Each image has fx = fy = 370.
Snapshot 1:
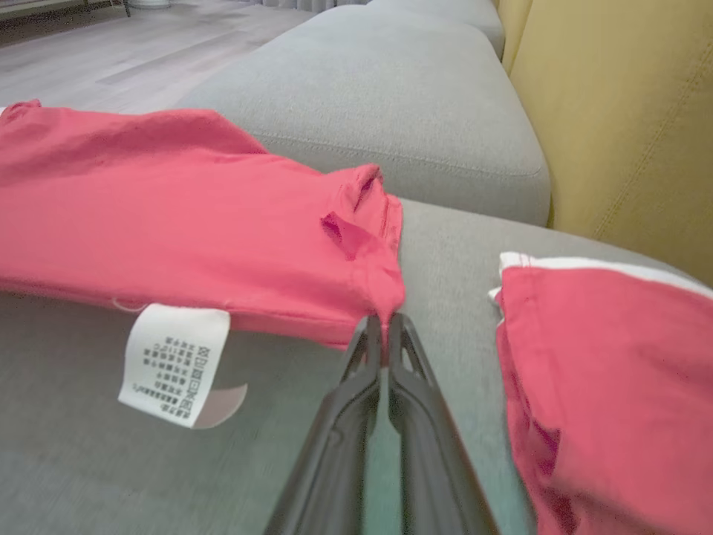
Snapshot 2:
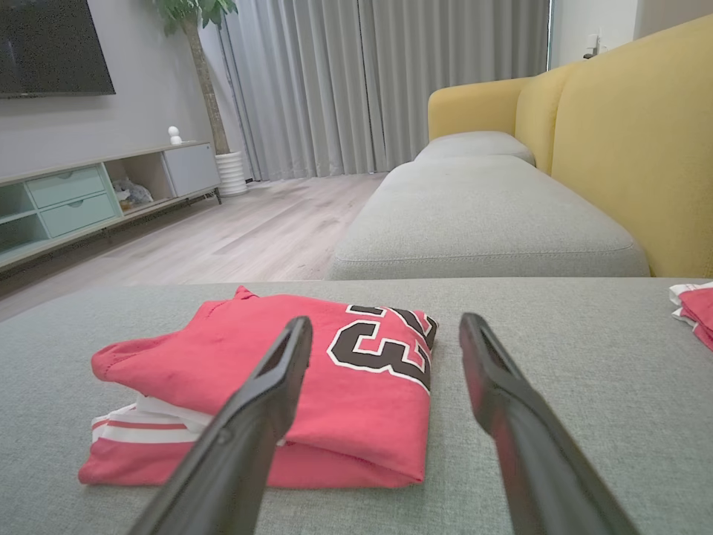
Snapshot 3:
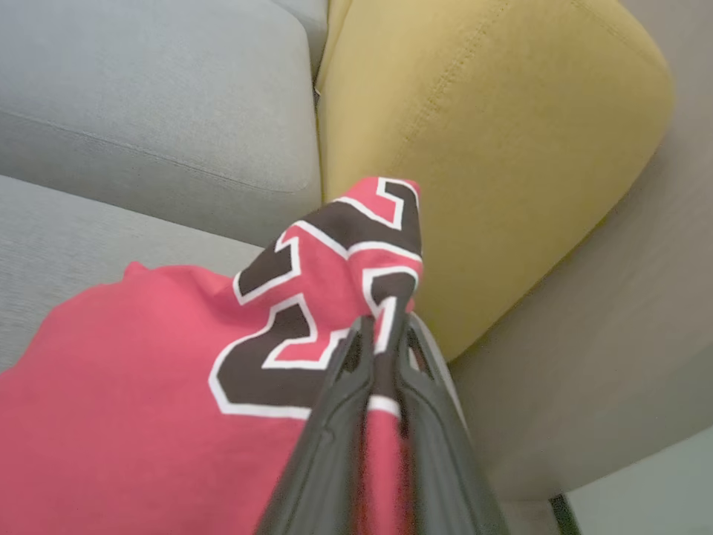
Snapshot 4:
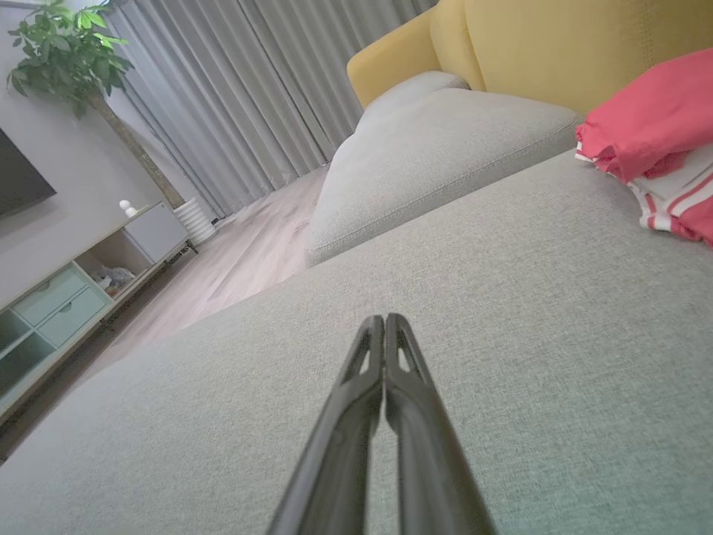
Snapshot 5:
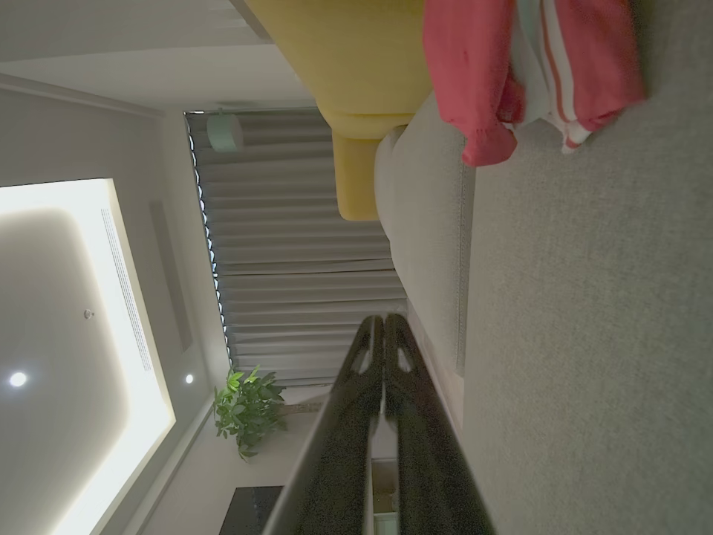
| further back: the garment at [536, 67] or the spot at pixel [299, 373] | the spot at pixel [299, 373] |
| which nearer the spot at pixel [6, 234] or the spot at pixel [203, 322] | the spot at pixel [6, 234] |
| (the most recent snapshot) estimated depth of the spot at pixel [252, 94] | 270.0 cm |
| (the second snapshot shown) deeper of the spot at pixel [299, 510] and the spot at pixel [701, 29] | the spot at pixel [701, 29] |
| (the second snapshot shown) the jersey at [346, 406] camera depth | 20.4 cm |
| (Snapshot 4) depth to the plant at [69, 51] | 264.8 cm |
